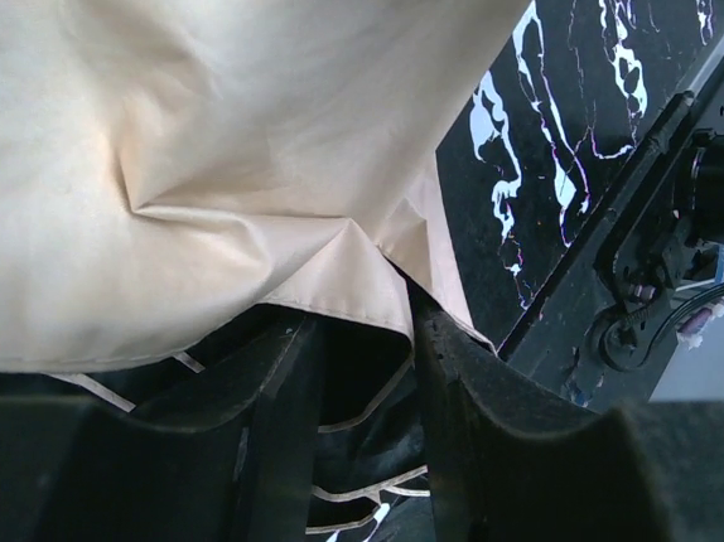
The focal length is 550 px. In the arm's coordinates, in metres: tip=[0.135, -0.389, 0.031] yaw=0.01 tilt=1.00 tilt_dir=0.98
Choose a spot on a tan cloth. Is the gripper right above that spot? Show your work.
Tan cloth: pixel (151, 110)
Spot straight below the gripper: (366, 309)
Gap right in the picture ≈ -0.051 m
Gap up in the picture ≈ 0.051 m
Picture right, in the arm's axes = (cos(yaw), sin(yaw)) = (cos(0.01), sin(0.01)) = (1.000, 0.010)
Picture up, in the arm's axes = (-sin(yaw), cos(yaw)) = (-0.010, 1.000)
Move = gap right × picture right + gap up × picture up = -0.051 × (1.000, 0.010) + 0.051 × (-0.010, 1.000) = (-0.052, 0.050) m
Target = tip + move = (0.135, -0.389) + (-0.052, 0.050) = (0.083, -0.339) m
Distance to move = √((-0.052)² + 0.050²) = 0.072 m
Lined up (within 0.02 m)? 0.072 ≥ 0.02, so no
